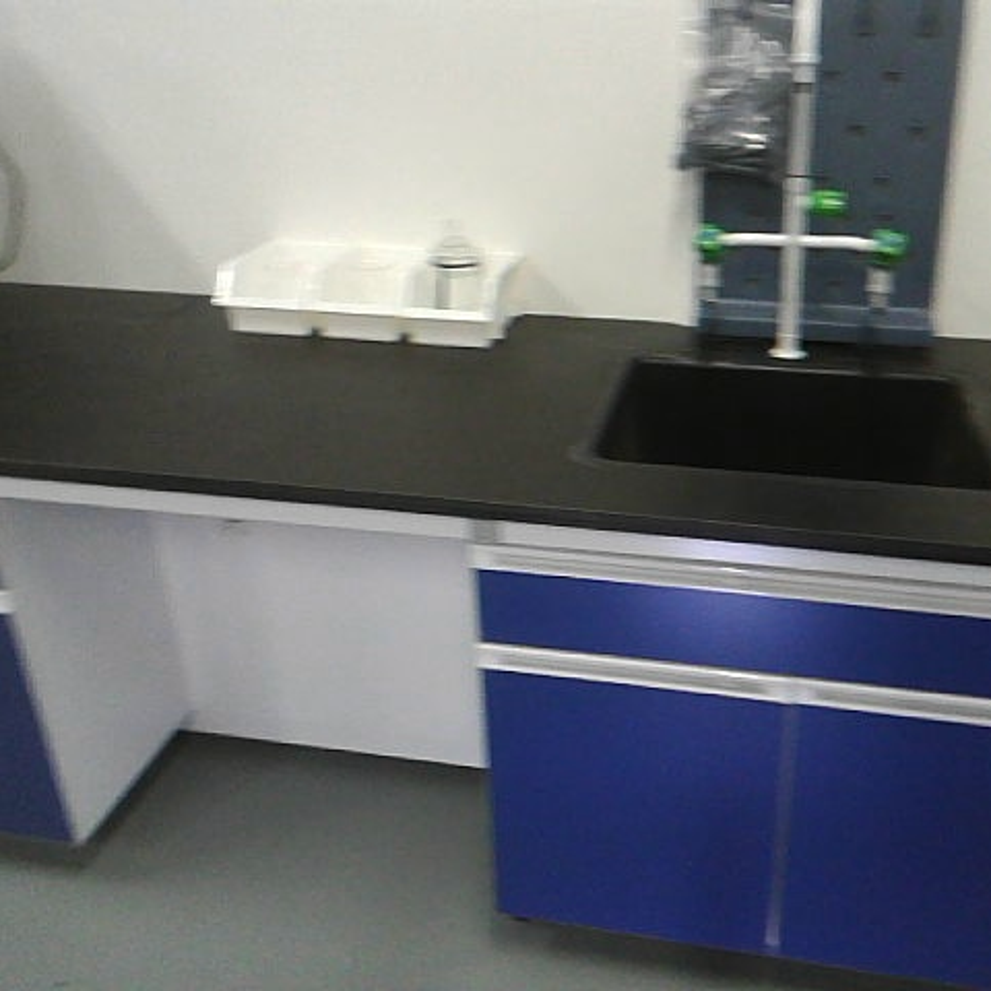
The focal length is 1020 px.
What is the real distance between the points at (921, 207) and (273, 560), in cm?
123.0
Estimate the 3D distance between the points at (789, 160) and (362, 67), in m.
0.734
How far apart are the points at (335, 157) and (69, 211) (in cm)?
54.3
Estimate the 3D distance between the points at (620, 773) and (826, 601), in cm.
37.3
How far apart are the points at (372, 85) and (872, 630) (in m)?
1.222
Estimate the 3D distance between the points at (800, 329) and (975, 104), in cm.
44.1
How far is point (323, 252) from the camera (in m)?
1.841
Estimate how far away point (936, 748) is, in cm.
128.1
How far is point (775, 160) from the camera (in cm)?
165.1
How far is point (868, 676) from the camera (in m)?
1.244
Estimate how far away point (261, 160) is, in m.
1.815
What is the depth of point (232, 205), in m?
1.853
